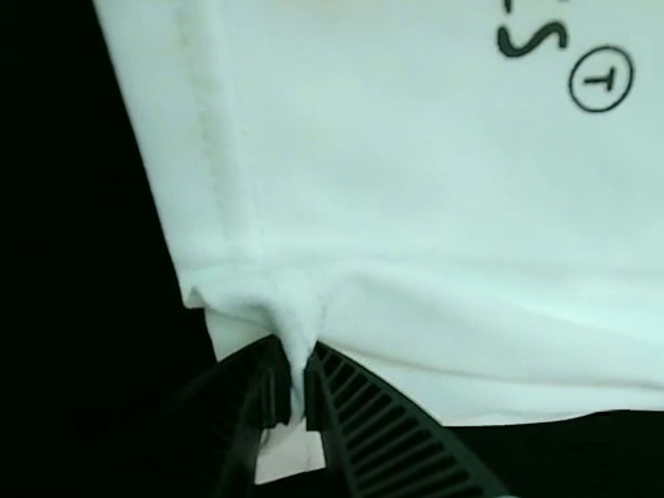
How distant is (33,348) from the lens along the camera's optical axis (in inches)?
5.25

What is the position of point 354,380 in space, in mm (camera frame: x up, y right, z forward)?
(-31, 5, 141)

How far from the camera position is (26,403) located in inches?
5.54

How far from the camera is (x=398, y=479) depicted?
11.2cm

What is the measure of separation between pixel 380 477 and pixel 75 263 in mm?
75

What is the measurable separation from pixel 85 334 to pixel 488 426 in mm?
124

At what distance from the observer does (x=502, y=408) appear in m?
0.186

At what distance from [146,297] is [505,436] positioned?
0.401 ft

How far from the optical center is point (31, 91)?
10.9 cm

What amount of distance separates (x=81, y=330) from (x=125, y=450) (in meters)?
0.031

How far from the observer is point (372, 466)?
0.379 feet

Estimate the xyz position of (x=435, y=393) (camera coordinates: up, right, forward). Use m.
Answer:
(-0.045, 0.032, 0.186)

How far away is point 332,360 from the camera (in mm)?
153

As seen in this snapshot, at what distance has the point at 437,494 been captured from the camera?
108 millimetres

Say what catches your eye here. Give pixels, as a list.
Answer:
- white shirt (463, 213)
